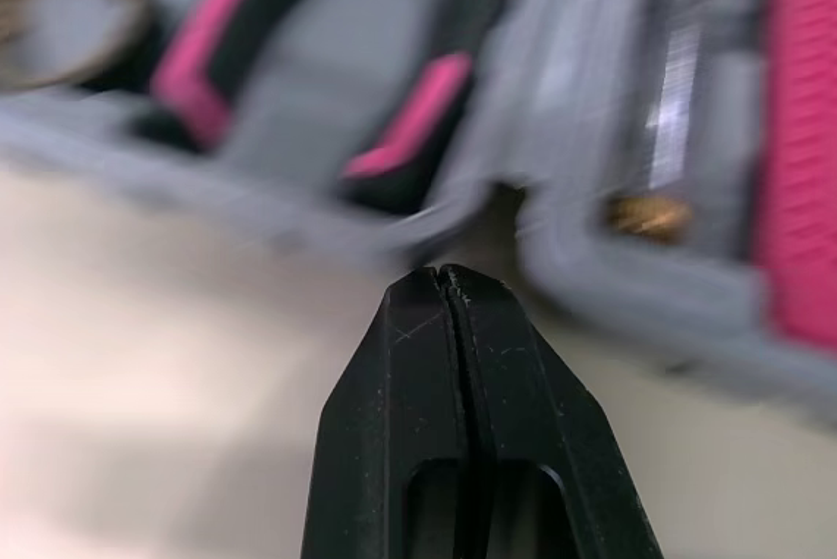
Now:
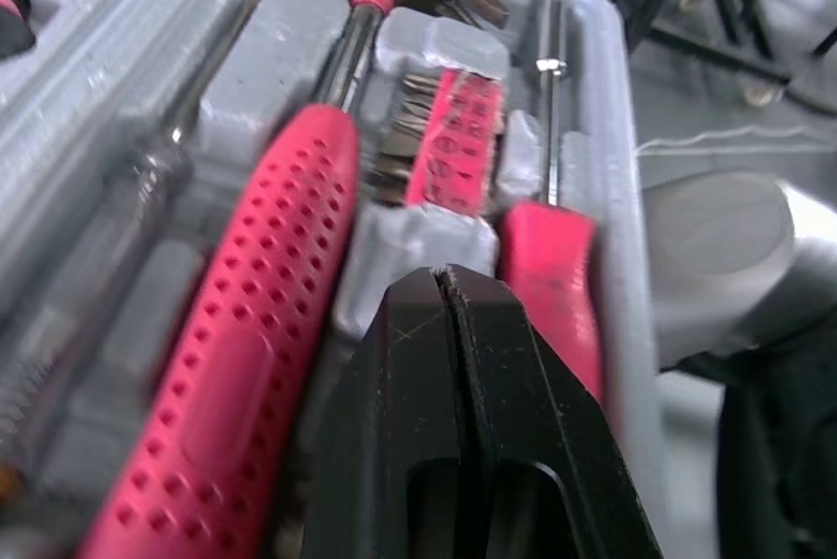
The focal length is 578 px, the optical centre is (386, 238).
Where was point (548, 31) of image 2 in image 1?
out of view
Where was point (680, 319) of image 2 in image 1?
out of view
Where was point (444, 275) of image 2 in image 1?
on the gripper
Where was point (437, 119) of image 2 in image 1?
out of view
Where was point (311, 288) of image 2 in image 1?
out of view
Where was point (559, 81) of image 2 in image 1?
out of view
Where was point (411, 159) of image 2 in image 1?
out of view
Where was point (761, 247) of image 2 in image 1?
out of view
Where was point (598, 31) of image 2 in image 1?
out of view
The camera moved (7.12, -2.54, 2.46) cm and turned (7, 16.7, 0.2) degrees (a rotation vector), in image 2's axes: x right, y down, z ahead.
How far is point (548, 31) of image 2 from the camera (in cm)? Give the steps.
In image 1: out of view, so can't triangulate
Depth by eye ≈ 17.8 cm
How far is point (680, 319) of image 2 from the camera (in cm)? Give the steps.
In image 1: out of view, so can't triangulate
Depth by eye ≈ 28.3 cm
